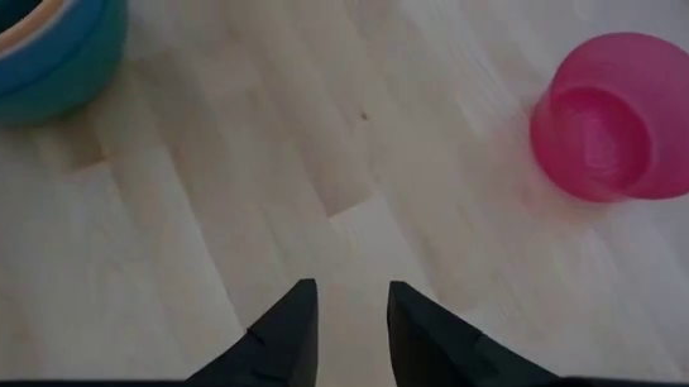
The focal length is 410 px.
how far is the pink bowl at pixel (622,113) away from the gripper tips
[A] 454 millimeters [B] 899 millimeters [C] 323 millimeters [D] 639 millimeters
[C] 323 millimeters
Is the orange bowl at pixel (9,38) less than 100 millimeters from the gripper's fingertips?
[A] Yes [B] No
[B] No
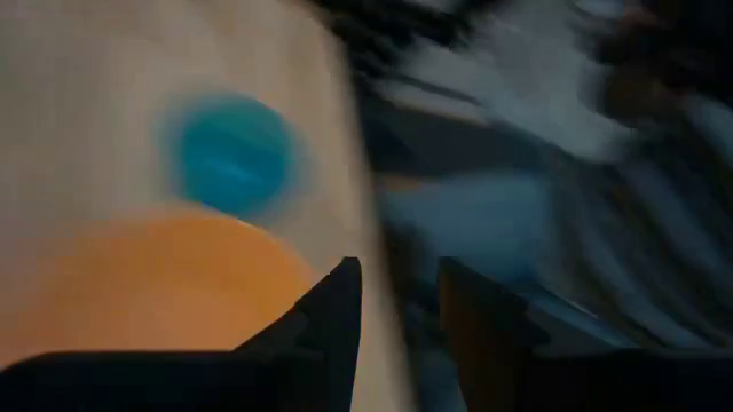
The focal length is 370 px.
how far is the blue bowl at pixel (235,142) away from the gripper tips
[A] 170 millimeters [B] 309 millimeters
[B] 309 millimeters
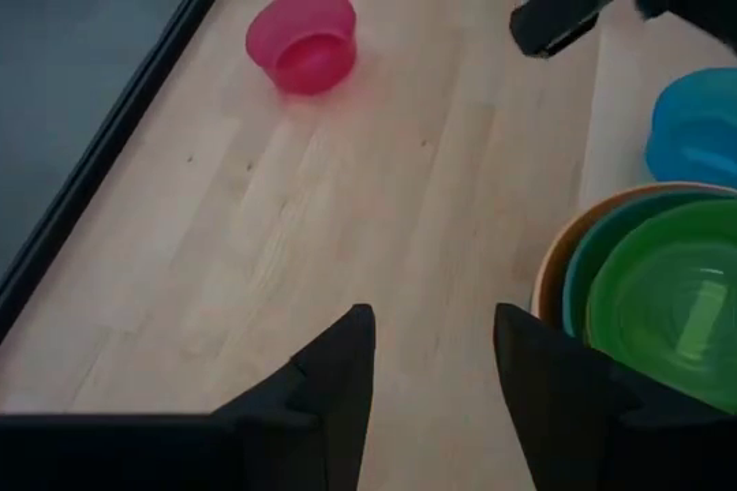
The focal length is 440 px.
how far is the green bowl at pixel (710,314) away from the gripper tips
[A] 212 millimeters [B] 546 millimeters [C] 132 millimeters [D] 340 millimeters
[A] 212 millimeters
